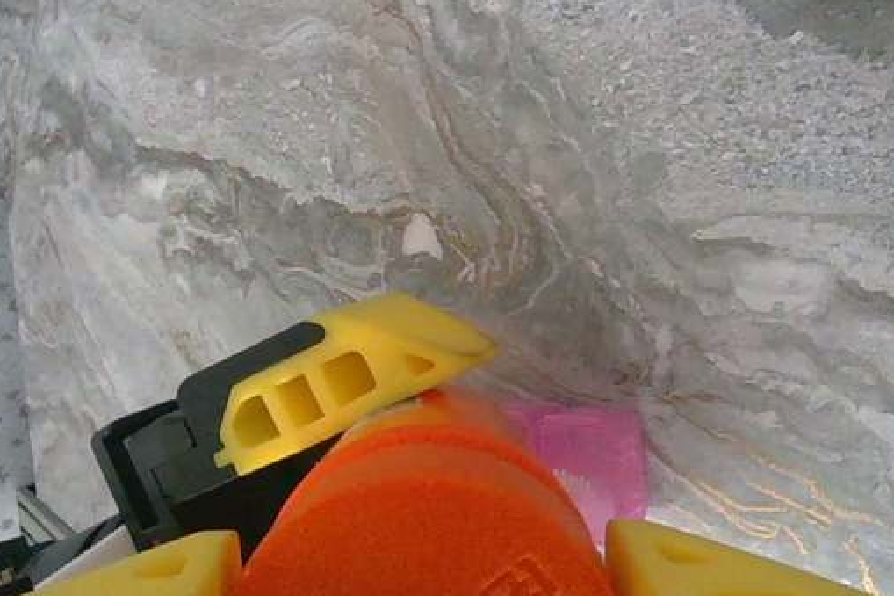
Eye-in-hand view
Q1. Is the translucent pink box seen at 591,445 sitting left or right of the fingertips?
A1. Hmm, right.

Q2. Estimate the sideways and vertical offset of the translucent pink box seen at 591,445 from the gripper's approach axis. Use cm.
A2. You'd move 5.4 centimeters right and 5.7 centimeters down.

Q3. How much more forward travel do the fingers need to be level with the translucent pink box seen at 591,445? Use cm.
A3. 10.1 centimeters.

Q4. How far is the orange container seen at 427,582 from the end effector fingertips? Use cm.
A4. 1.7 centimeters, roughly.

